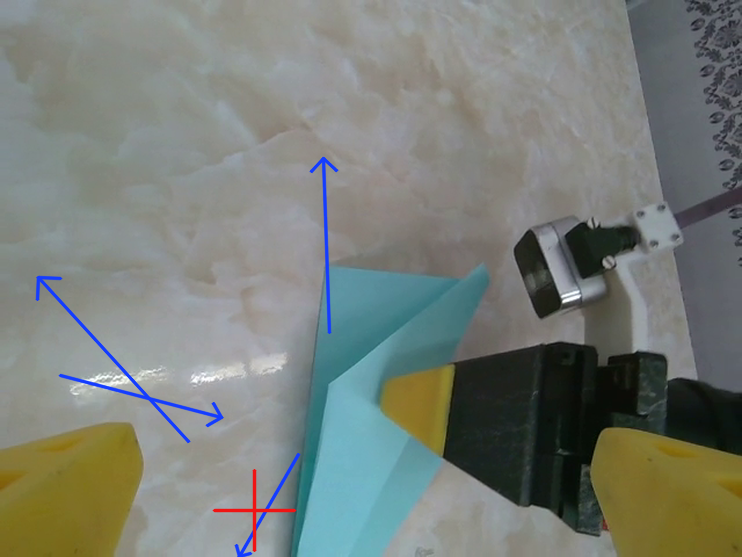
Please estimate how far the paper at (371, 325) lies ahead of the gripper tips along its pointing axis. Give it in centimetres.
14.2

